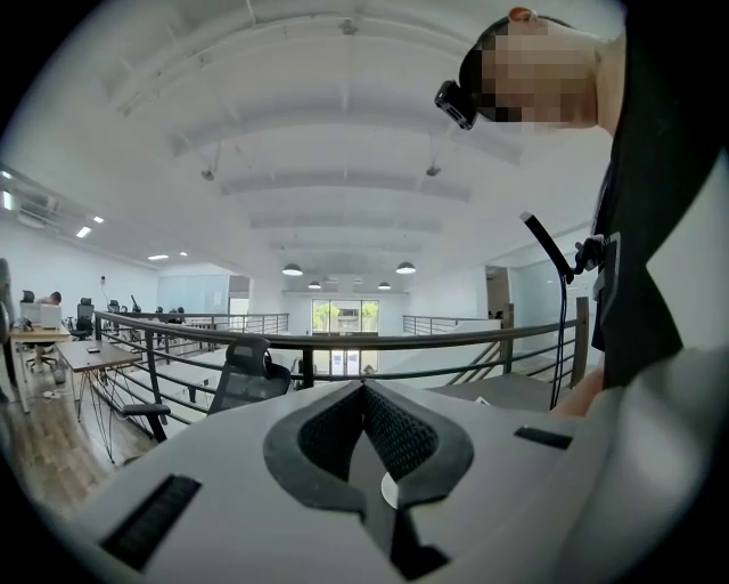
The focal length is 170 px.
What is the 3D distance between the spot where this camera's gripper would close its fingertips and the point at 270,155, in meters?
3.878

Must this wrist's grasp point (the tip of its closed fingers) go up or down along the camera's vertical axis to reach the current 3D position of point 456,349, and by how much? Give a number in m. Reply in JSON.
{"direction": "down", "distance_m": 0.887}

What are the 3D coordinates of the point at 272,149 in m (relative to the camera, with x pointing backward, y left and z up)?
(-2.289, 1.625, 2.555)

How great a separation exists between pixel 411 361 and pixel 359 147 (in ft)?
12.378

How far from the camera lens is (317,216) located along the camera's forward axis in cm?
460.7

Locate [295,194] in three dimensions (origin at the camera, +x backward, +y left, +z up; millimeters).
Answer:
(-3567, 1637, 2369)

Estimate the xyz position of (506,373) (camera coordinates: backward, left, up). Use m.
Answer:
(-1.034, -1.079, -0.602)

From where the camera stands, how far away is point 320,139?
223.1cm

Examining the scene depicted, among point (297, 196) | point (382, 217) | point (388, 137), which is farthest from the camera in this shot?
point (382, 217)

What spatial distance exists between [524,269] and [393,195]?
437.6 centimetres

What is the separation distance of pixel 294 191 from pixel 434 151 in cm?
302.2

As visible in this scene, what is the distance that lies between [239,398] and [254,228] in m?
5.376

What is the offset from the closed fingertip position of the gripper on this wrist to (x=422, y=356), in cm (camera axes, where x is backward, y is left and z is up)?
(-264.6, -95.6, -99.1)

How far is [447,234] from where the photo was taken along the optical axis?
4.784 metres

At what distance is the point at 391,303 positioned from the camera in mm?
7857

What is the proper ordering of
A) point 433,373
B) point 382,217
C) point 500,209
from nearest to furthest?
point 433,373 → point 500,209 → point 382,217

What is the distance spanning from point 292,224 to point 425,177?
12.272 feet

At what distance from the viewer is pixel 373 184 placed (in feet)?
10.760

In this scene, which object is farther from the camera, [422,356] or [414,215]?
[414,215]

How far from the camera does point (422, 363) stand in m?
2.719

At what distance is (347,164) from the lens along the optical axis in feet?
9.309

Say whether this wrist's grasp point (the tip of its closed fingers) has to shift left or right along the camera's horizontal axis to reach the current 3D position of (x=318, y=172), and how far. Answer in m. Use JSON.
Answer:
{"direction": "left", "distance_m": 0.958}

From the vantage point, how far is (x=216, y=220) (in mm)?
3121

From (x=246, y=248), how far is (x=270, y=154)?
9.937 feet

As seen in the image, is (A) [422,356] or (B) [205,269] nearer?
(A) [422,356]

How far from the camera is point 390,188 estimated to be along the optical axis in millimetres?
3321

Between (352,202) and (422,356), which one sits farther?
(352,202)
